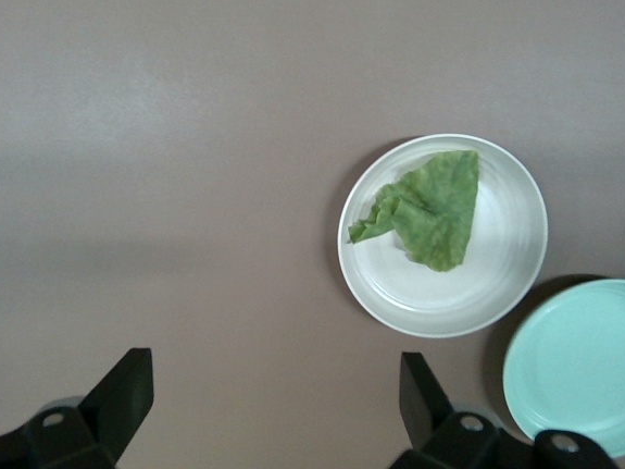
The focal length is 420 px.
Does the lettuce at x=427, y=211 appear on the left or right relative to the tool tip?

right

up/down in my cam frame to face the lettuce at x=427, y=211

up

